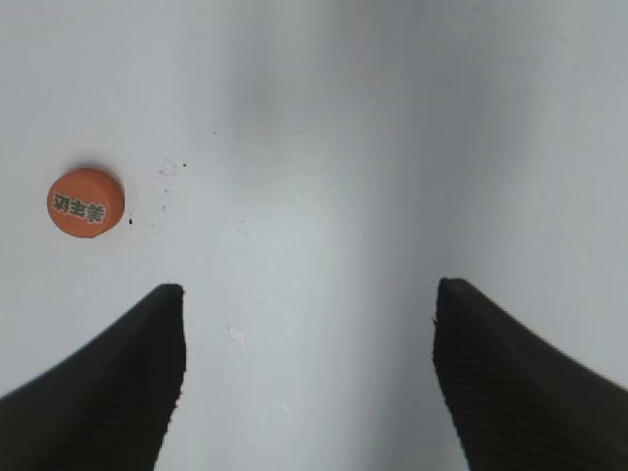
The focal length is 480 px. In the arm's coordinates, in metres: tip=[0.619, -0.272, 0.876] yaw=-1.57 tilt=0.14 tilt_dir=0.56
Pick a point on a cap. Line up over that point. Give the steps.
Cap: pixel (86, 203)
Going straight down, the gripper lands at: (323, 216)
Error right in the picture: about -0.095 m
Error up in the picture: about 0.007 m
Picture right, in the arm's axes = (cos(yaw), sin(yaw)) = (cos(-1.57), sin(-1.57)) = (0.001, -1.000)
Picture up, in the arm's axes = (-sin(yaw), cos(yaw)) = (1.000, 0.001)
Move = error right * picture right + error up * picture up = -0.095 * (0.001, -1.000) + 0.007 * (1.000, 0.001) = (0.007, 0.095) m
Goal = tip + move = (0.619, -0.272) + (0.007, 0.095) = (0.626, -0.177) m
Length of the move = sqrt(0.007^2 + 0.095^2) = 0.095 m
Lined up to begin with (within 0.02 m)? 0.095 >= 0.02, so no
